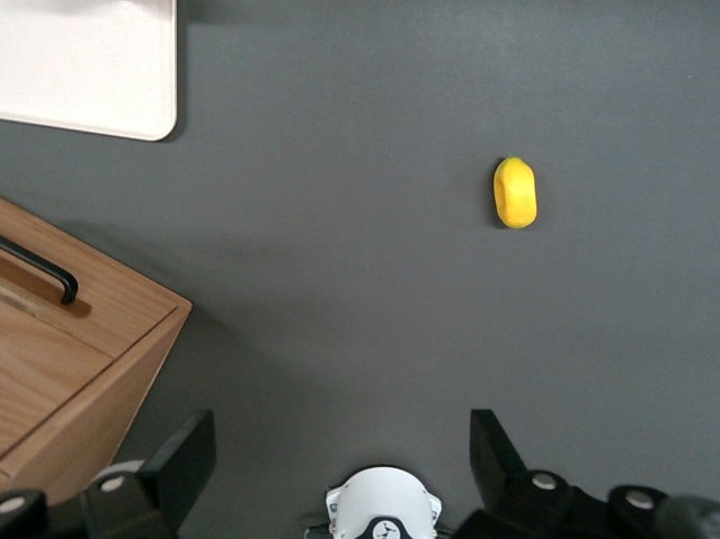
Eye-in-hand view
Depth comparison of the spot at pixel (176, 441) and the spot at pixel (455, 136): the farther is the spot at pixel (455, 136).
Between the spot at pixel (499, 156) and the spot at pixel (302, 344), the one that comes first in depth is the spot at pixel (499, 156).
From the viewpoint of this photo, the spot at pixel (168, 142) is 533 mm away.
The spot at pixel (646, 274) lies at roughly 568 mm from the camera.
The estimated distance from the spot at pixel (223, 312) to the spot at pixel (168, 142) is 233 mm.
